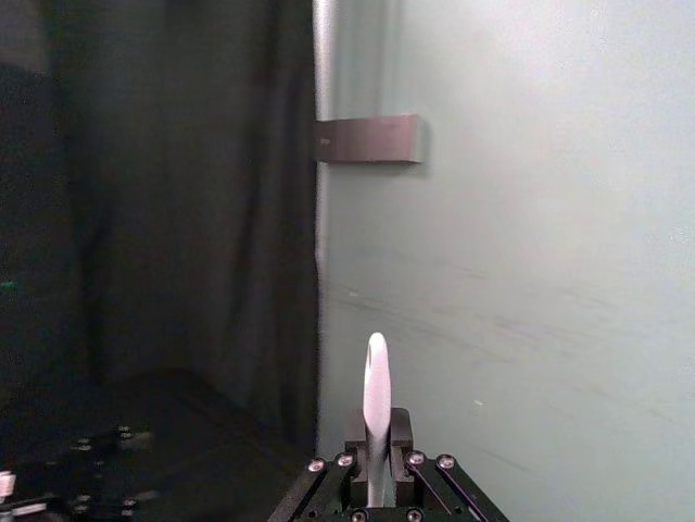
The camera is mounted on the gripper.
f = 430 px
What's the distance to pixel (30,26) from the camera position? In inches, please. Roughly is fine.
The camera is 27 in from pixel (30,26).
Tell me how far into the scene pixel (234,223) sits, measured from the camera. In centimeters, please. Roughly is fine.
It's 96 cm away.
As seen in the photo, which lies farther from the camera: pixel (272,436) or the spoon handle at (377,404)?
Pixel (272,436) is more distant.
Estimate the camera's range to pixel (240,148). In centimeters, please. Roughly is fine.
I'd estimate 93 cm.
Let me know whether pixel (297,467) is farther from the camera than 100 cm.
No.
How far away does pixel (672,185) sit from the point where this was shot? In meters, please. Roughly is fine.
The depth is 0.58 m.
